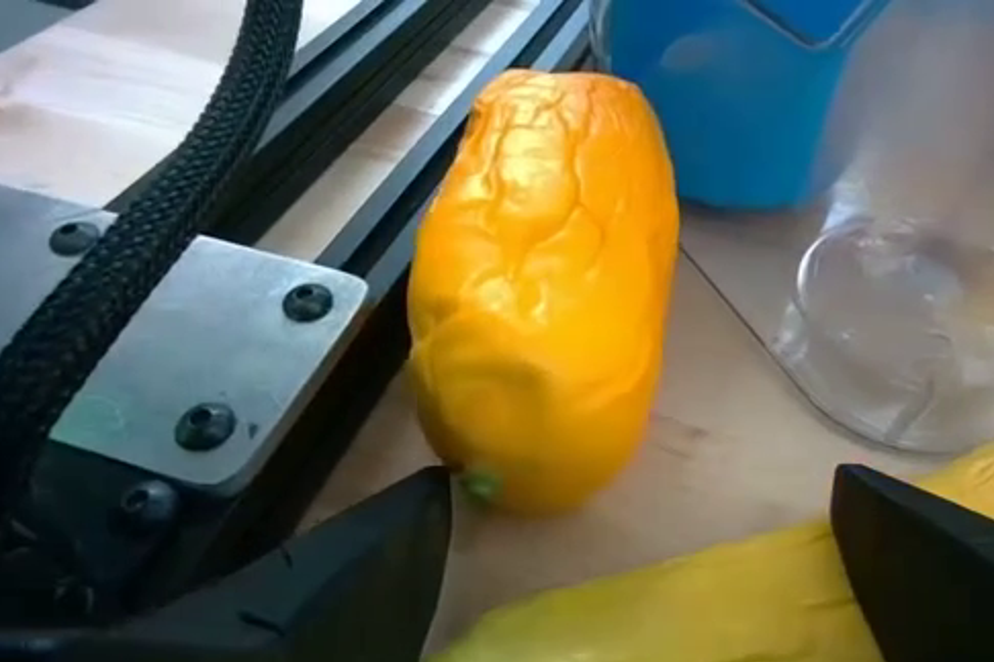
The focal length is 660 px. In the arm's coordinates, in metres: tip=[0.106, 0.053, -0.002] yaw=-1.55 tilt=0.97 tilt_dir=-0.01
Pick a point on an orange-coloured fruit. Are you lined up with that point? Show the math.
Orange-coloured fruit: at (543, 289)
Going straight down, the gripper lands at: (634, 543)
Offset right in the image: about -0.018 m
Offset up in the image: about 0.019 m
Image right, in the arm's axes = (cos(yaw), sin(yaw)) = (cos(-1.55), sin(-1.55)) = (0.021, -1.000)
Image up, in the arm's axes = (-sin(yaw), cos(yaw)) = (1.000, 0.021)
Move = offset right * image right + offset up * image up = -0.018 * (0.021, -1.000) + 0.019 * (1.000, 0.021) = (0.019, 0.018) m
Goal = tip + move = (0.106, 0.053) + (0.019, 0.018) = (0.125, 0.071) m
Length of the move = sqrt(0.019^2 + 0.018^2) = 0.026 m
Lined up (within 0.02 m)? 0.026 >= 0.02, so no
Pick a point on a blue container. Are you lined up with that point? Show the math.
Blue container: at (745, 103)
Going straight down, the gripper lands at: (634, 543)
Offset right in the image: about 0.028 m
Offset up in the image: about 0.097 m
Image right, in the arm's axes = (cos(yaw), sin(yaw)) = (cos(-1.55), sin(-1.55)) = (0.021, -1.000)
Image up, in the arm's axes = (-sin(yaw), cos(yaw)) = (1.000, 0.021)
Move = offset right * image right + offset up * image up = 0.028 * (0.021, -1.000) + 0.097 * (1.000, 0.021) = (0.098, -0.026) m
Goal = tip + move = (0.106, 0.053) + (0.098, -0.026) = (0.204, 0.027) m
Length of the move = sqrt(0.098^2 + (-0.026)^2) = 0.101 m
Lined up (within 0.02 m)? 0.101 >= 0.02, so no
